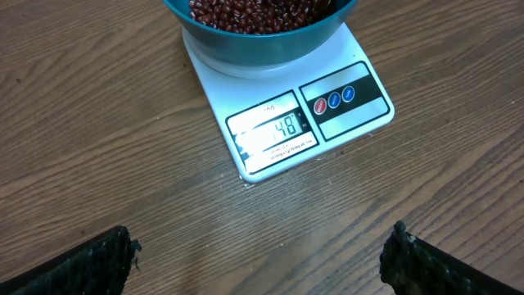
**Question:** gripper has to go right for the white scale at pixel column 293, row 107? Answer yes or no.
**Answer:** yes

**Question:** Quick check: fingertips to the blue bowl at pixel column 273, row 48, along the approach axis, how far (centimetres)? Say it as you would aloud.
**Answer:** twelve centimetres

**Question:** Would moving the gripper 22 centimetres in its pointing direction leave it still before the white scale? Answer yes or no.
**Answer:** no

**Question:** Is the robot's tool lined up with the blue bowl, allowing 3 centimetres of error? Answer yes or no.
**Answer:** no

